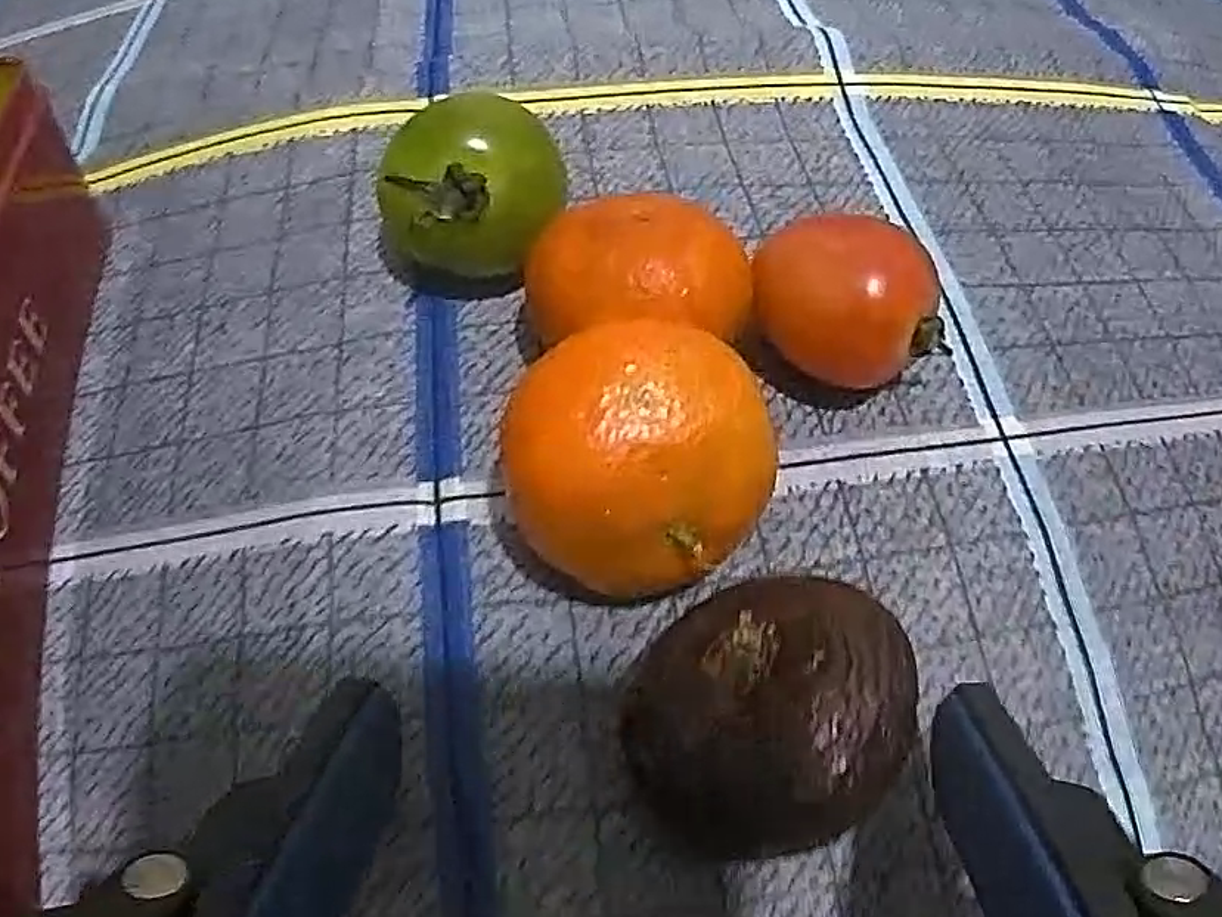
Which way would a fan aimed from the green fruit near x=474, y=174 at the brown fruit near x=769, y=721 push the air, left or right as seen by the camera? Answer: Right
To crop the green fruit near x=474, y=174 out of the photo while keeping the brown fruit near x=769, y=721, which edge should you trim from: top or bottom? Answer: Top
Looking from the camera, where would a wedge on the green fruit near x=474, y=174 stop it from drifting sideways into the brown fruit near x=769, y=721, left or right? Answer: Right
